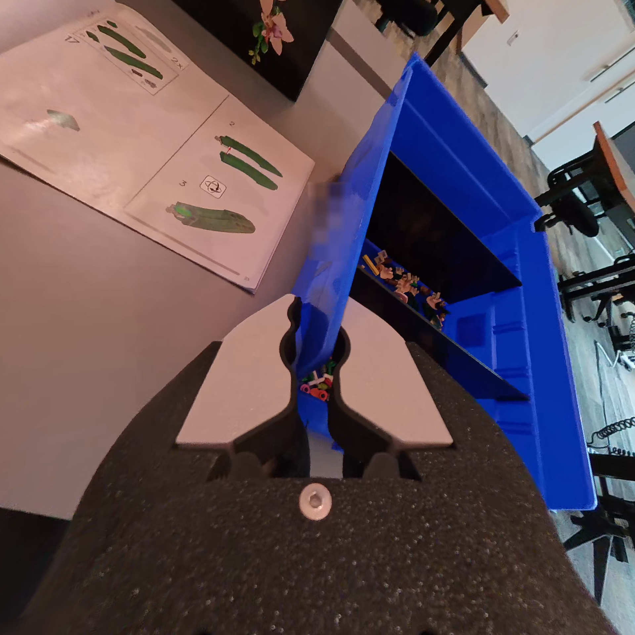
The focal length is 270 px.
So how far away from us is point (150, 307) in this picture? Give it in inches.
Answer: 6.4 inches.
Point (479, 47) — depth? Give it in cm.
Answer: 325.0 centimeters or so.
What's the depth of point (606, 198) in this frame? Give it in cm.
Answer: It's roughly 165.8 centimeters from the lens.
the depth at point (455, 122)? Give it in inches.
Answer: Its depth is about 9.7 inches.
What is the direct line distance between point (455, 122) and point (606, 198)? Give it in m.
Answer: My estimate is 2.256 meters.
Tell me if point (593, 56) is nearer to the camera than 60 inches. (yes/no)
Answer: No.
